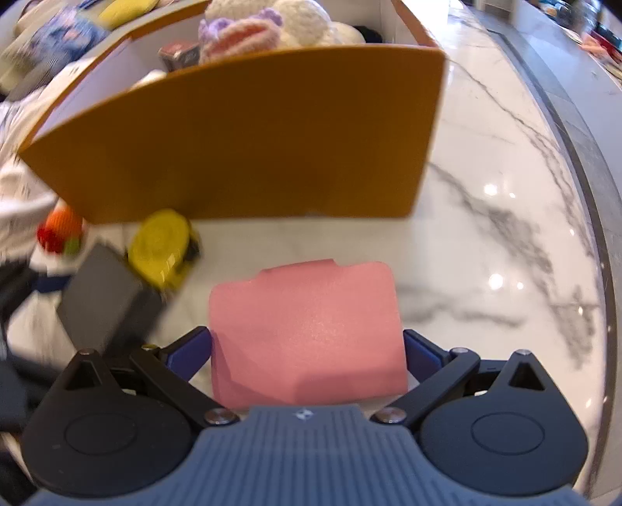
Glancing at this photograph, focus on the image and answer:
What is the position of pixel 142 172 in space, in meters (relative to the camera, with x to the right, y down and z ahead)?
(-0.100, -0.055, 0.153)

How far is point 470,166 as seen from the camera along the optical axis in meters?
0.192

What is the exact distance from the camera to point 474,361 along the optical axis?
77mm

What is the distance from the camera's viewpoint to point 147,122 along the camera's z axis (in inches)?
4.62

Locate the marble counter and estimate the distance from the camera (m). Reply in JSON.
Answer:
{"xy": [485, 233], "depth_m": 0.167}

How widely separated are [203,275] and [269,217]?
5.8 cm

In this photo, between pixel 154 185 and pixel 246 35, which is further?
pixel 154 185

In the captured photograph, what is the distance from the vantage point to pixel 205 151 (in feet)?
0.450

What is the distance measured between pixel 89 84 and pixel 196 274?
0.233 meters

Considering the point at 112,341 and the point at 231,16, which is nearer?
the point at 231,16

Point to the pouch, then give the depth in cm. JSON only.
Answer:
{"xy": [306, 331], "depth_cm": 11.8}

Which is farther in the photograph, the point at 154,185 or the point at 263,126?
the point at 154,185

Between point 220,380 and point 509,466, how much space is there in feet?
0.375

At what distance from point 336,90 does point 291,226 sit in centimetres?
10.2

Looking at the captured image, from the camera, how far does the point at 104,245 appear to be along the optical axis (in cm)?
16.9

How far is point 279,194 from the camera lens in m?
0.167

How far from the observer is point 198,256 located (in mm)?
190

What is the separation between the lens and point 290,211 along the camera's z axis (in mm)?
182

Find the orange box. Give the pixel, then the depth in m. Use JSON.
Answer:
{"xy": [241, 132], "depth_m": 0.125}

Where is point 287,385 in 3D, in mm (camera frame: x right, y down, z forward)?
(-7, 50, 110)
